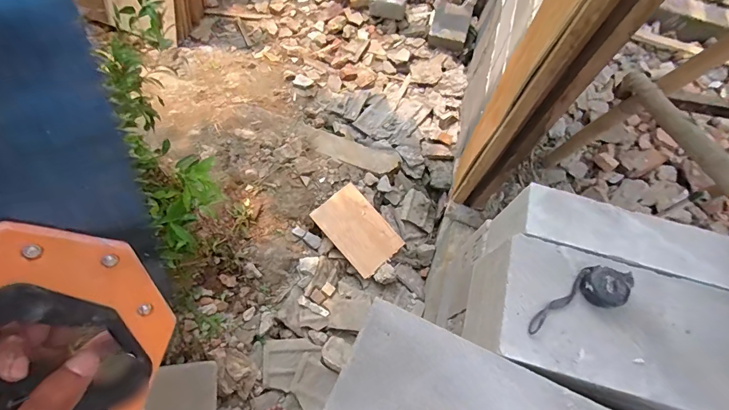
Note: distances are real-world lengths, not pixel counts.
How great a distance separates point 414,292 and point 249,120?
40.64 inches

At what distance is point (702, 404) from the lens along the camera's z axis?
0.555 m

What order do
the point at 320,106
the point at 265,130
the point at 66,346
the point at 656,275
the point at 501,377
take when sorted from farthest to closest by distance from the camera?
the point at 320,106 → the point at 265,130 → the point at 656,275 → the point at 501,377 → the point at 66,346

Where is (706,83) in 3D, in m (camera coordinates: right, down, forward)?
(1.761, -0.625, 2.027)

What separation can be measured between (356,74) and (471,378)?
1.820 meters

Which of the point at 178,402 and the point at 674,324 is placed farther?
the point at 178,402

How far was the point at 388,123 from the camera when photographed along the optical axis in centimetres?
192.9

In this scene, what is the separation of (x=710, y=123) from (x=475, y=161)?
4.621ft

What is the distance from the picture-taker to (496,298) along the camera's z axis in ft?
2.073

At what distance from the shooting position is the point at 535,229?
651mm

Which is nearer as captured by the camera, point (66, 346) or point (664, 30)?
point (66, 346)

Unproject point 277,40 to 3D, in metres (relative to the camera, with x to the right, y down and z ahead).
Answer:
(-0.489, -0.919, 2.210)

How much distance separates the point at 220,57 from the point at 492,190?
1.548 metres

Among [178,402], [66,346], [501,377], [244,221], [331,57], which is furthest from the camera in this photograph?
[331,57]

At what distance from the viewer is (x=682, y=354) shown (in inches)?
22.83

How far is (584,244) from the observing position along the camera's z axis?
0.646 m

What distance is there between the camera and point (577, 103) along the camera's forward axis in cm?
192.7

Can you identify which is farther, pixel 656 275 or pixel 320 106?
pixel 320 106

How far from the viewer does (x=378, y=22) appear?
223.4 cm

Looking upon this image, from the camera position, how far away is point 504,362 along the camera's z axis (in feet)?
1.839

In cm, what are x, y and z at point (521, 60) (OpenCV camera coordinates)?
(42.9, -39.5, 107.7)

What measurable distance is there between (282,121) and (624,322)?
157.0cm

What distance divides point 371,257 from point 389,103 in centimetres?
83.5
